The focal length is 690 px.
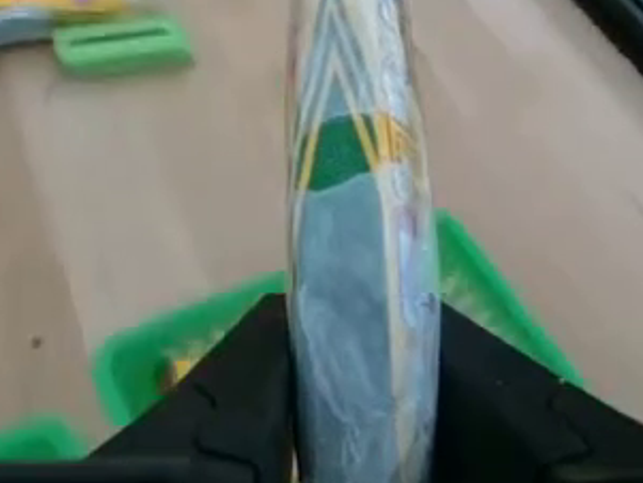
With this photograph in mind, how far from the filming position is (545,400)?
2.84 inches

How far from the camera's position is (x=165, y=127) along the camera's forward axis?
0.916 feet

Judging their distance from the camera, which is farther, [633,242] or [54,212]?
[633,242]

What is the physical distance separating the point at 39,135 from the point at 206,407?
22.7 centimetres

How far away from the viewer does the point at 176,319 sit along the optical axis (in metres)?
0.172

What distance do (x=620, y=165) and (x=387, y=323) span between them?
277mm

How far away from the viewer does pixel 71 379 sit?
8.52 inches

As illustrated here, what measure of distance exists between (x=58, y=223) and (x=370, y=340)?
194 mm

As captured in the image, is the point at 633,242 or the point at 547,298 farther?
the point at 633,242

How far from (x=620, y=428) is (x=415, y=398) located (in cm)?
2.1

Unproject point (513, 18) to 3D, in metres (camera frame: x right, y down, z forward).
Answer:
(0.101, -0.118, 0.366)

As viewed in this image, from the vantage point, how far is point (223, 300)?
0.581 feet

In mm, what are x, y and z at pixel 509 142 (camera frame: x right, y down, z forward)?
(84, -45, 315)

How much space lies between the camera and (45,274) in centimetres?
23.3

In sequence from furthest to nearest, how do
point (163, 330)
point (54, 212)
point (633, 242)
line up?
point (633, 242) > point (54, 212) > point (163, 330)

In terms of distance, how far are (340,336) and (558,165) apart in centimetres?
25.9

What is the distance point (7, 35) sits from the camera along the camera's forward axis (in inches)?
10.78

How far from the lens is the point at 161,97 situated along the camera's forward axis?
28.7 centimetres

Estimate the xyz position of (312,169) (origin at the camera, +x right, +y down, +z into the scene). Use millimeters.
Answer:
(-1, -9, 88)

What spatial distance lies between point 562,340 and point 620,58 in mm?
180

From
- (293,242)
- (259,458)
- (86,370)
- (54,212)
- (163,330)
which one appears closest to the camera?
(259,458)

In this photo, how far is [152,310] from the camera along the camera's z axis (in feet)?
0.770

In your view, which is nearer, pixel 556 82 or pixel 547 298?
pixel 547 298
